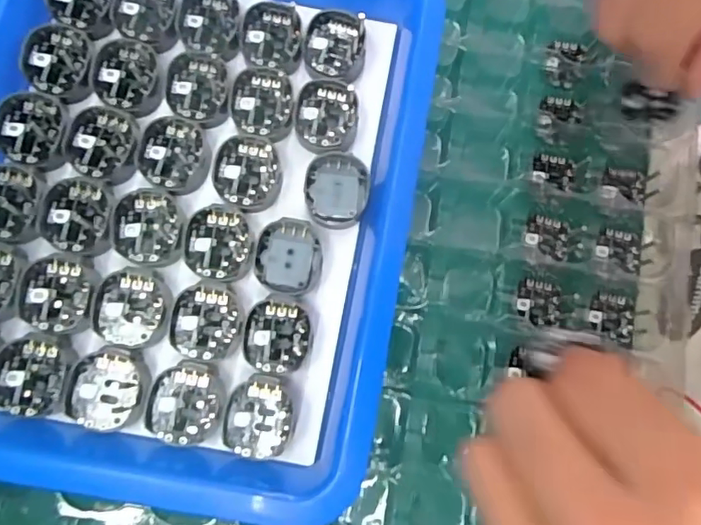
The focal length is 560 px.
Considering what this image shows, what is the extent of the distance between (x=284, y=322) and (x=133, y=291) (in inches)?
2.19

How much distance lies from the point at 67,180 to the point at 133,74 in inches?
1.94

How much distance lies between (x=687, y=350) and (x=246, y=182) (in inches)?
9.35

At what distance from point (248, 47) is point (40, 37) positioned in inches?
3.11

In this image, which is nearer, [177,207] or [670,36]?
[670,36]

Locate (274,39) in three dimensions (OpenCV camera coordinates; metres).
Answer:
(-0.031, -0.092, 0.227)

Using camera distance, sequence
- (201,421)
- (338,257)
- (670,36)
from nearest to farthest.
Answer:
(670,36) → (201,421) → (338,257)

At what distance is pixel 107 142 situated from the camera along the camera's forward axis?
0.214 metres

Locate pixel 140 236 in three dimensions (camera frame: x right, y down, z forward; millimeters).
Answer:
(-78, -10, 208)

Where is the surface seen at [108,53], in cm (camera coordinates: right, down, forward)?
(-9.5, -8.2, 22.0)

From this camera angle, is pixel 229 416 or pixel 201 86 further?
pixel 201 86

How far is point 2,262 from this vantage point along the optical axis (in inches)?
8.00

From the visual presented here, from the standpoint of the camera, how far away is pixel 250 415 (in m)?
0.198

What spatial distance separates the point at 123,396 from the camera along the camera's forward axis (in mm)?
198

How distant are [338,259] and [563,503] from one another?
0.397 feet

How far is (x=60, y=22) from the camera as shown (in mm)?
221

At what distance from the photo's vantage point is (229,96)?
0.723 ft

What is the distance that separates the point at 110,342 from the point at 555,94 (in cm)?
22.2

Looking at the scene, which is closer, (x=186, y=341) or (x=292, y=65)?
(x=186, y=341)

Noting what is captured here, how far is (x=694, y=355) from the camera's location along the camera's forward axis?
28.0 cm

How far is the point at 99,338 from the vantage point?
201mm

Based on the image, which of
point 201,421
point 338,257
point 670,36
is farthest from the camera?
point 338,257

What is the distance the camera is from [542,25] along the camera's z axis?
250 millimetres
